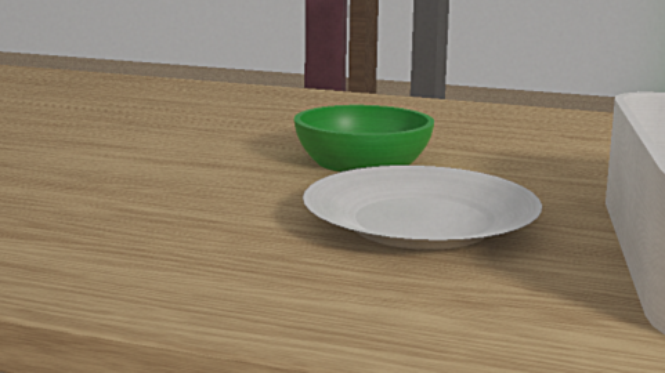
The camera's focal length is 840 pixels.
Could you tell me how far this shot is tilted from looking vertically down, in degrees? 73
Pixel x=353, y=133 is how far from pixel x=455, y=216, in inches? 4.8
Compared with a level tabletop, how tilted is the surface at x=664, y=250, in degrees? 90
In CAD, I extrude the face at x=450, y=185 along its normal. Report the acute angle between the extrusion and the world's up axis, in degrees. 24
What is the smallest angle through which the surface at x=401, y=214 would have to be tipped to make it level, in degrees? 0
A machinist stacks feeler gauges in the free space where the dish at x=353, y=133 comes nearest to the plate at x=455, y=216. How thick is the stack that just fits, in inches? 1.0
